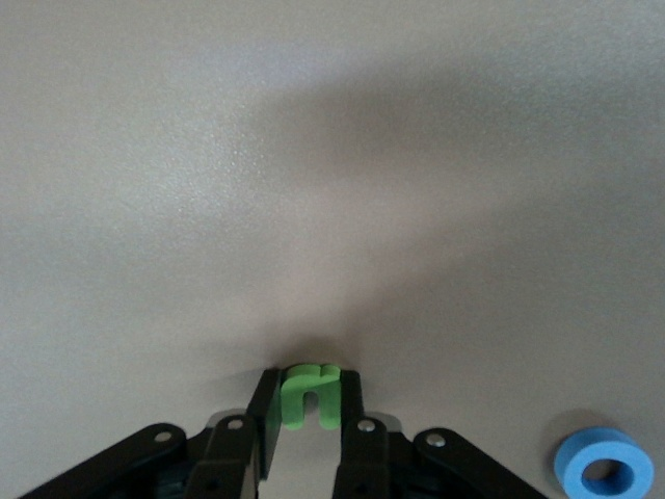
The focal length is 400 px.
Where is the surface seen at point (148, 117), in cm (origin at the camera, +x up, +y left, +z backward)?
(4.6, 6.4, -13.6)

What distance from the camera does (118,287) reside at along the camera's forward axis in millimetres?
153

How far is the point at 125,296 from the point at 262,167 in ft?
0.242

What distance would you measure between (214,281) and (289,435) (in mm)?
71

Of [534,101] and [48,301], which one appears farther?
[48,301]

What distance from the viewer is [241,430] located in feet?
0.383

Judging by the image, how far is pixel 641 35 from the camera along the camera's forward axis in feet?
0.399

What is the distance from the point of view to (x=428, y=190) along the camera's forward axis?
0.137 m

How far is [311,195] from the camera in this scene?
5.50 inches

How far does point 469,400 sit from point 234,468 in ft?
0.321

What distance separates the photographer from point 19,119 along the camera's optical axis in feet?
0.455

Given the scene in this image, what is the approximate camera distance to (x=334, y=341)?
0.502 ft

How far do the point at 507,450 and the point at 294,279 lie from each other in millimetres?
110

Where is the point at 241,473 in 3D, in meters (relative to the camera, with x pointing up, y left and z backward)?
(-0.051, 0.022, -0.093)

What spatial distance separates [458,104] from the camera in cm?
12.9

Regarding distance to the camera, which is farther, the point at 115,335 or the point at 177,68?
the point at 115,335

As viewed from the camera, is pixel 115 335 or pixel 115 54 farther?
pixel 115 335
